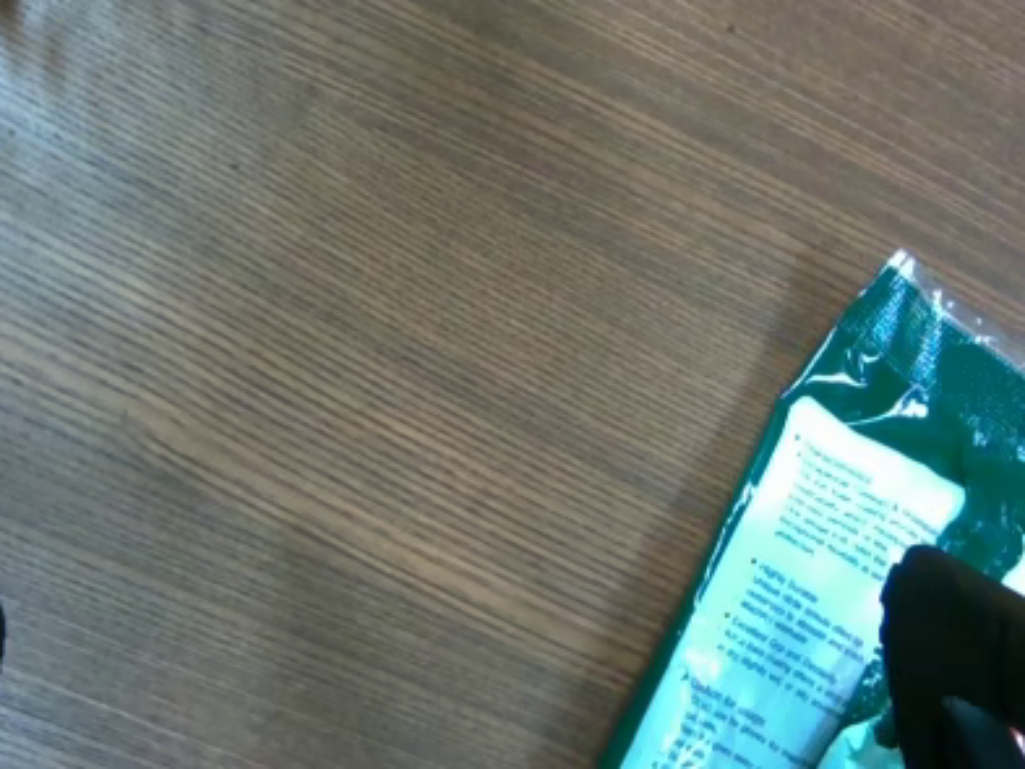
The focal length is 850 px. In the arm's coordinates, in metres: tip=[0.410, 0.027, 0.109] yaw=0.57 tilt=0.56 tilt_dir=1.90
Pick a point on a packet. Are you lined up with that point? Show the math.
Packet: pixel (937, 444)
Spot straight below the gripper: (369, 474)
Offset right in the picture: about 0.153 m
Offset up in the picture: about 0.007 m
Picture right, in the arm's axes = (cos(yaw), sin(yaw)) = (cos(0.57), sin(0.57)) = (0.842, 0.540)
Picture up, in the arm's axes = (-sin(yaw), cos(yaw)) = (-0.540, 0.842)
Move = offset right * picture right + offset up * picture up = 0.153 * (0.842, 0.540) + 0.007 * (-0.540, 0.842) = (0.125, 0.089) m
New position = tip + move = (0.410, 0.027) + (0.125, 0.089) = (0.535, 0.116) m
Length of the move = sqrt(0.125^2 + 0.089^2) = 0.153 m
Lined up (within 0.02 m)? 0.153 >= 0.02, so no
